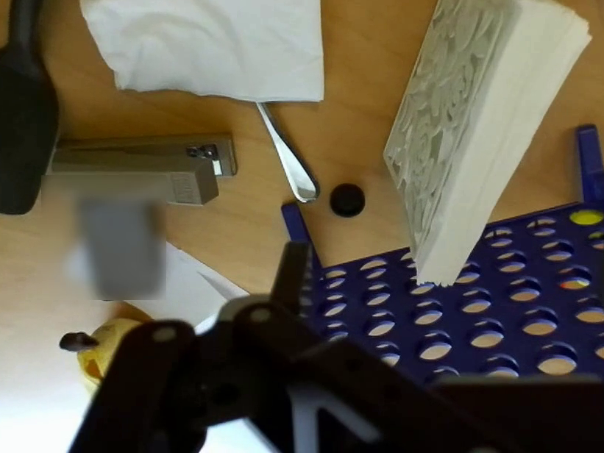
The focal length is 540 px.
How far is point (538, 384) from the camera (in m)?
0.095
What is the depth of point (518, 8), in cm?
24.8
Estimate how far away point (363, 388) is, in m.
0.086
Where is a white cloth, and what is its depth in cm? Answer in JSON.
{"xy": [205, 18], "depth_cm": 37.1}
